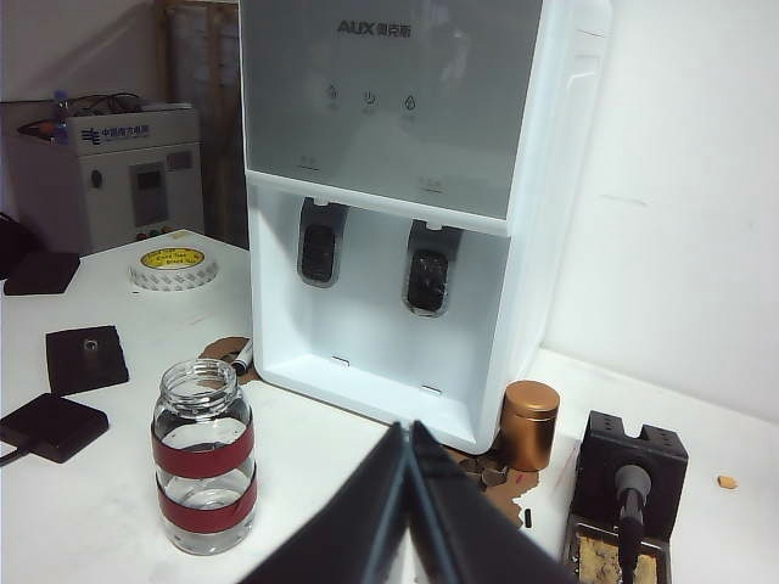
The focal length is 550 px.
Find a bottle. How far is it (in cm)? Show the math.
Pixel: (201, 428)
Edge pixels: (198, 359), (209, 553)
Apparent size = √((209 − 198)² + (553 − 359)²) = 194 px
Physical size ≈ 13.3 cm
Depth = focal length × physical size / apparent size = 550 × 13.3 / 194 = 37.7 cm
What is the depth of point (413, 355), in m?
0.515
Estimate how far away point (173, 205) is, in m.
1.969
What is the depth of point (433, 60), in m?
0.360
